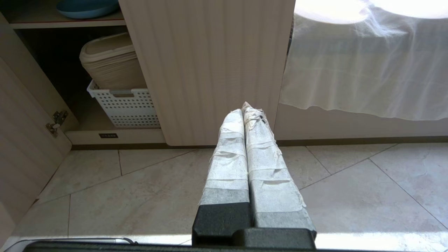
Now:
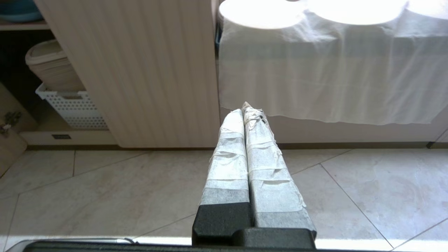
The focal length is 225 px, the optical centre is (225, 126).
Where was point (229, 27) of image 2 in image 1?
[301, 23]
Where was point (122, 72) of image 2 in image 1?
[188, 68]
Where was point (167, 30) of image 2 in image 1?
[244, 25]
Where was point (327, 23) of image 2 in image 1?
[396, 18]
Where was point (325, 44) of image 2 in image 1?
[396, 39]
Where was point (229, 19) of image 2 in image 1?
[300, 15]
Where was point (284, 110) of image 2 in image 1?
[342, 105]
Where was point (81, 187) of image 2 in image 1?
[132, 187]
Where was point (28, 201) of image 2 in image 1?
[80, 201]
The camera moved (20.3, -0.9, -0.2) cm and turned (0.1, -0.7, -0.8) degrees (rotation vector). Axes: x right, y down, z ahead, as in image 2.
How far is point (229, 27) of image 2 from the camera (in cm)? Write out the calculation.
Same point in image 1: (301, 23)
Lens distortion: small
With the camera's turn undone = (301, 23) rotated by (-0.1, 0.7, 0.8) degrees = (305, 24)
Parallax in x = 305 - 229 = 76 px
Pixels from centre = 305 - 225 = 80 px
Depth = (focal length · move right - pixels from centre · move ahead) / parallax = (225 · 20.3 - 80 · (-0.2)) / 76 = (4567.5 - (-16)) / 76 = 4583.5 / 76 = 60.3 cm
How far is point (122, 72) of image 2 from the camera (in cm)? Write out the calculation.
Same point in image 1: (188, 68)
Lens distortion: small
With the camera's turn undone = (188, 68) rotated by (-0.1, 0.7, 0.8) degrees = (192, 68)
Parallax in x = 192 - 122 = 70 px
Pixels from centre = 192 - 225 = -33 px
Depth = (focal length · move right - pixels from centre · move ahead) / parallax = (225 · 20.3 - (-33) · (-0.2)) / 70 = (4567.5 - 6.6) / 70 = 4560.9 / 70 = 65.2 cm
